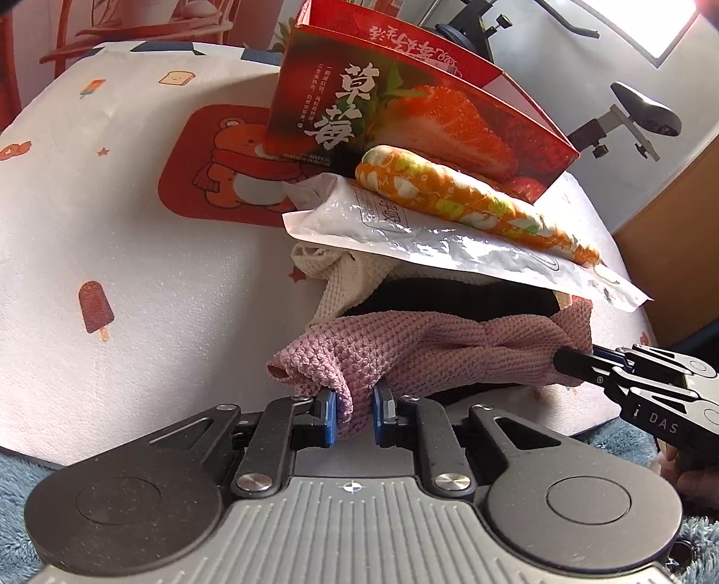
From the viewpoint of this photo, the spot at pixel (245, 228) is 23.6 cm away.
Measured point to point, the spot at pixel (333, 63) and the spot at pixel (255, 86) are 19.8 cm apart.
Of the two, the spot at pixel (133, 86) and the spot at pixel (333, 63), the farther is the spot at pixel (133, 86).
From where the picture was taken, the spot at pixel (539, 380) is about 21.5 cm away.
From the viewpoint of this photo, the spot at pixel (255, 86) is 34.6 cm away.
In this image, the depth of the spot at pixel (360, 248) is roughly 14.3 cm.
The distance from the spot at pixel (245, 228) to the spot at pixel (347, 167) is 12.0 cm.
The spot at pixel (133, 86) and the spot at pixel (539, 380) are 52.0 cm apart.
